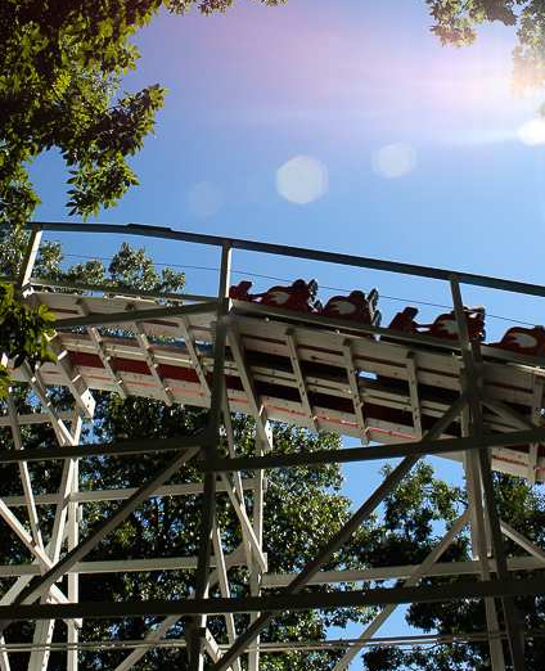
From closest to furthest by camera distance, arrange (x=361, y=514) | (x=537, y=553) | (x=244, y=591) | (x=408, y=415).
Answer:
(x=361, y=514), (x=537, y=553), (x=408, y=415), (x=244, y=591)

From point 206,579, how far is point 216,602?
0.91 ft

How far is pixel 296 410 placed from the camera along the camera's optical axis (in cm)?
883

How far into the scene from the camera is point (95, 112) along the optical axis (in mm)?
7053

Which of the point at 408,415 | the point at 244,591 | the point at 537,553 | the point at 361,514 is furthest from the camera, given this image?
the point at 244,591

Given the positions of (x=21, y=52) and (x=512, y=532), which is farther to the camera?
(x=512, y=532)

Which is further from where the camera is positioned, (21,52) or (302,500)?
(302,500)

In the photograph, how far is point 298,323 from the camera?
25.8 feet

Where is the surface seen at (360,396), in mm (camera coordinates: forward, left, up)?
(8128, -1037, -717)

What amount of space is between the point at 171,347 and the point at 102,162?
9.54 ft

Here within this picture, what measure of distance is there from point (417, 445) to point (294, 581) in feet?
5.04

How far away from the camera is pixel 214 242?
7.87m

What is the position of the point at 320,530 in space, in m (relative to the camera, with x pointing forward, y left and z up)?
(18.46, -1.28, -5.18)

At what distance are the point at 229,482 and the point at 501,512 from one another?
1633cm

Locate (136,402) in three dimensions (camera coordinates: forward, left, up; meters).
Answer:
(20.34, 4.05, -2.01)

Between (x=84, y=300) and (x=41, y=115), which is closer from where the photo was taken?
(x=41, y=115)

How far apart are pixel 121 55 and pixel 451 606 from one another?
57.7ft

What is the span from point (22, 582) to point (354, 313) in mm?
6201

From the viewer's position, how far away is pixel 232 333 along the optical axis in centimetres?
764

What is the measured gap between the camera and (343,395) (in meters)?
8.28

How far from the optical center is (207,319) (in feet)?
26.3

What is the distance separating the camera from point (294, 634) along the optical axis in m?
17.2

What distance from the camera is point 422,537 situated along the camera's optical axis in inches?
826
